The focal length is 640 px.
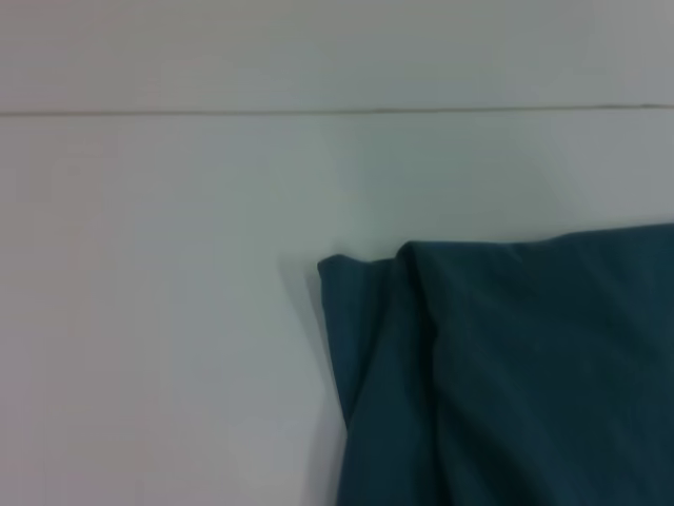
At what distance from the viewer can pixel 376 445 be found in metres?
0.242

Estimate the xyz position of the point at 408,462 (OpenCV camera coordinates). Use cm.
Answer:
(2.9, 7.7, 24.2)

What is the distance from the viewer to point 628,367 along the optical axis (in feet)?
0.929

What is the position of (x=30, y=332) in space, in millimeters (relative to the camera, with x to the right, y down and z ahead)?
(-111, 28, 238)

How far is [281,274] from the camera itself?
275 millimetres

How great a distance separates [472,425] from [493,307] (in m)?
0.056

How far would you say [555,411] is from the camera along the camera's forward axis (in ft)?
0.856

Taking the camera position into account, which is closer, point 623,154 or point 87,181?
point 87,181

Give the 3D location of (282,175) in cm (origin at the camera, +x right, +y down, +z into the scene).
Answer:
(-2.3, -3.9, 30.4)

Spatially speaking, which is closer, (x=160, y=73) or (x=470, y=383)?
(x=470, y=383)

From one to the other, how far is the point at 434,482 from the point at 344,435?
37 mm

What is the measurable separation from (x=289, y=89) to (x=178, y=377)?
0.167m

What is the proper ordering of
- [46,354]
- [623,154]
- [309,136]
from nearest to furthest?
1. [46,354]
2. [309,136]
3. [623,154]

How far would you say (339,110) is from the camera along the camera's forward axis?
0.334 metres

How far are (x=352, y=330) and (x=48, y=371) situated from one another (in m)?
0.116

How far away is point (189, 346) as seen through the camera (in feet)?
0.816

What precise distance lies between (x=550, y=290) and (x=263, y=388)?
0.141 metres

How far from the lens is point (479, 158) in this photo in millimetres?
338

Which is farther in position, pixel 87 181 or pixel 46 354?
pixel 87 181

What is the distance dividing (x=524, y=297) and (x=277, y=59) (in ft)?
0.587

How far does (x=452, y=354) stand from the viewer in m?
0.268

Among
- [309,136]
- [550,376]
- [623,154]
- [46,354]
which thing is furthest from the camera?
[623,154]

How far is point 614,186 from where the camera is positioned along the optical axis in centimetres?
34.9
